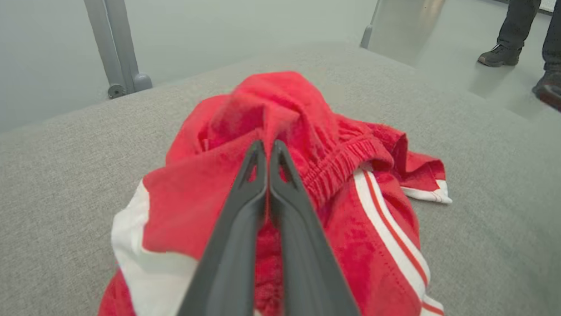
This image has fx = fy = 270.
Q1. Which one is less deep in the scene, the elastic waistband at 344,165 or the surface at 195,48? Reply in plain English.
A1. The elastic waistband at 344,165, it seems.

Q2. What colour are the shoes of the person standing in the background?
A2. The shoes are dark, close to black.

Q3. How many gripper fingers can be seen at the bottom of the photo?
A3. Two fingers

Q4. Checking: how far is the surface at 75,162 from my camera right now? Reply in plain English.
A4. Roughly 23.8 centimetres from the viewpoint.

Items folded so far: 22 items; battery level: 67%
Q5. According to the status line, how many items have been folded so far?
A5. 22 items

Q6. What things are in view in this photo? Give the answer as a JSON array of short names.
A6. ["crumpled clothing", "table", "gripper jaws", "metal posts", "person's legs", "dark shoes", "floor"]

